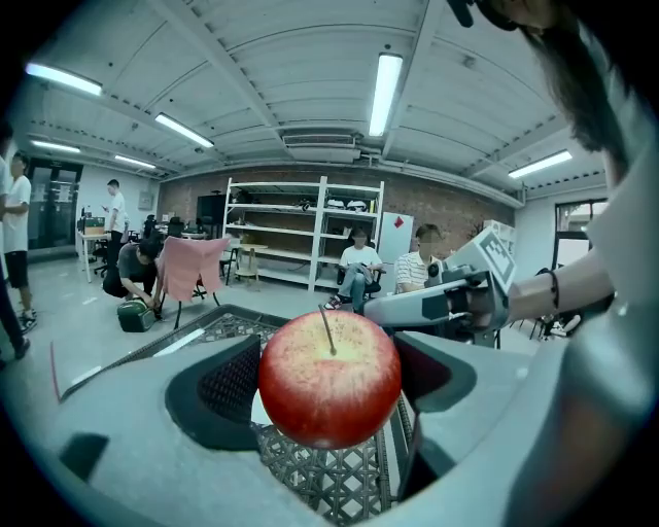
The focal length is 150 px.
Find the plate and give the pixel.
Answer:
[256,407]

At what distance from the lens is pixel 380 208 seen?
96.91 inches

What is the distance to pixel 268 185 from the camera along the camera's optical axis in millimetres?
2765

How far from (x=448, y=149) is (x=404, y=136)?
0.953 meters

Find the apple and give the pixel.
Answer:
(330, 380)

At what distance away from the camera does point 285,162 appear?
10.192ft

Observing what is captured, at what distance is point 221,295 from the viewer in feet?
6.584

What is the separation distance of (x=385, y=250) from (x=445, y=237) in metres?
1.721

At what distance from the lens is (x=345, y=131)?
2277 mm

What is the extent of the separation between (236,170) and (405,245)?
4.404 m

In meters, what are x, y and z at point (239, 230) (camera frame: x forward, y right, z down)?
(3.081, -1.961, -0.640)

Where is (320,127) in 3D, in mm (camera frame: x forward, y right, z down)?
(2268, -156, -2353)

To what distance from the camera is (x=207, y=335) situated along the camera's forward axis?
0.377 meters

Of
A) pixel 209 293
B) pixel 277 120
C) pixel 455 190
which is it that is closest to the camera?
pixel 209 293

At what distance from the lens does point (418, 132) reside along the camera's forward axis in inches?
77.97

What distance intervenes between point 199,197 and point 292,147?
273.7 centimetres

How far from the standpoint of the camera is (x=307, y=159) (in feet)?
9.777

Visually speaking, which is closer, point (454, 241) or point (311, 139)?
point (311, 139)

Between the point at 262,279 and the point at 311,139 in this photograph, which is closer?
the point at 311,139
